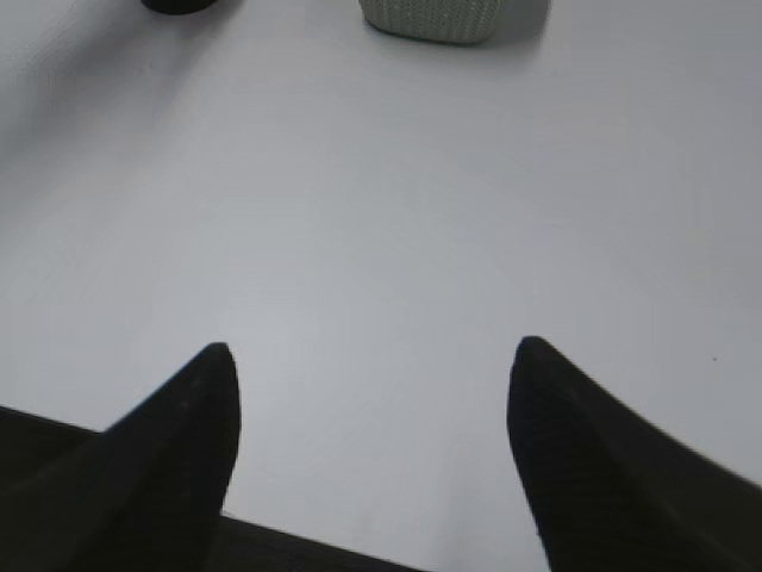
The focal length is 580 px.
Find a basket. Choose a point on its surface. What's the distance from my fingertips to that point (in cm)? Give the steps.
Where the fingertips would meet: at (377, 386), depth ≈ 12.1 cm
Basket: at (441, 20), depth ≈ 47.5 cm
Ahead = object depth - fingertip depth = 47.5 - 12.1 = 35.4 cm
Right of the fingertips ≈ 4.8 cm
Down from the fingertips ≈ -22.2 cm
Straight-line distance = √(ahead² + right² + down²) = √(35.4² + 4.8² + (-22.2)²) = 42.1 cm
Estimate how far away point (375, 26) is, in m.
0.510
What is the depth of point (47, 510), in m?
0.066
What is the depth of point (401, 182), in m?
0.426
